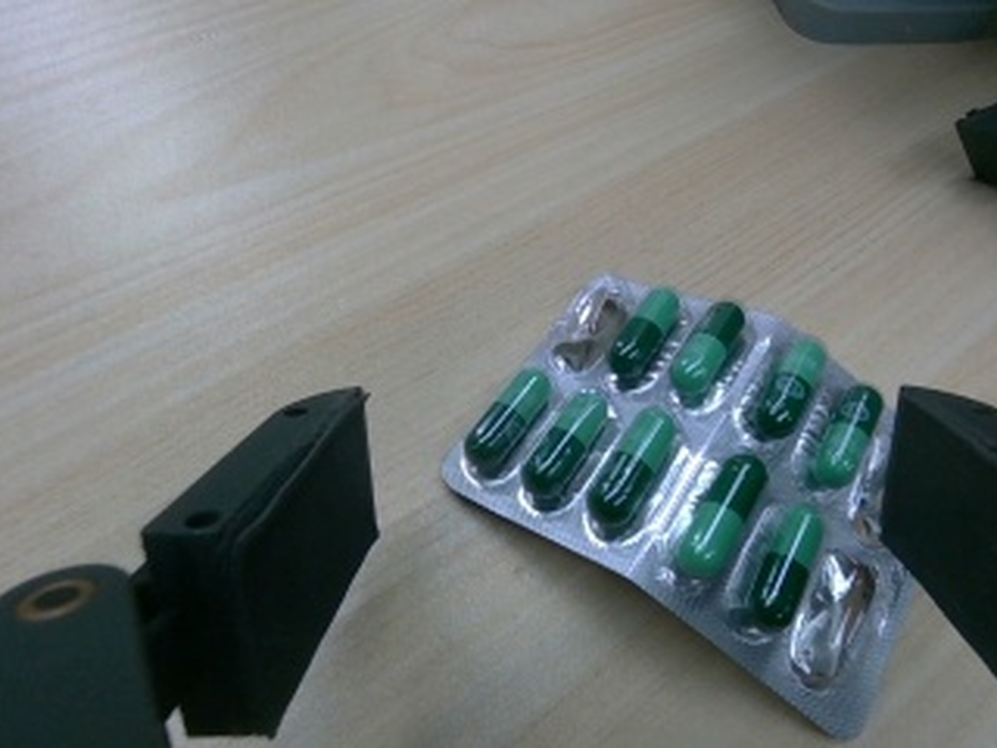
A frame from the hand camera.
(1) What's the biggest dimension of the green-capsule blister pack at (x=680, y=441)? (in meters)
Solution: around 0.079 meters
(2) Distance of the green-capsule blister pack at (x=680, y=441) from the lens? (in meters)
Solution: Close to 0.114 meters.
